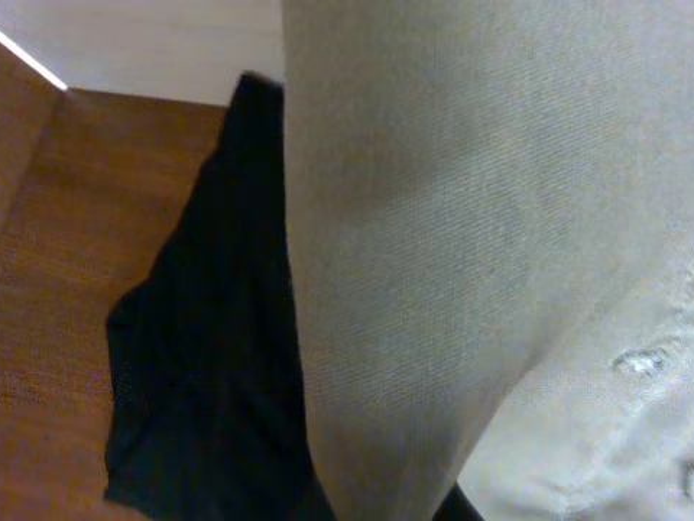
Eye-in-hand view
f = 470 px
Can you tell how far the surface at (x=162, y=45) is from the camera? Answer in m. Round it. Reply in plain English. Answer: Depth: 0.30m.
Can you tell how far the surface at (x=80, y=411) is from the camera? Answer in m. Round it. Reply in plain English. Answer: Depth: 0.32m.
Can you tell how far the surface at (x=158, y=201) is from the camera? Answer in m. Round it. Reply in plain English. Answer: Depth: 0.35m.
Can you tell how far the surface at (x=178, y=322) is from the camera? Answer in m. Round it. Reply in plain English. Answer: Depth: 0.29m.
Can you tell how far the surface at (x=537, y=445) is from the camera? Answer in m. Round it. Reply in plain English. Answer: Depth: 0.23m.
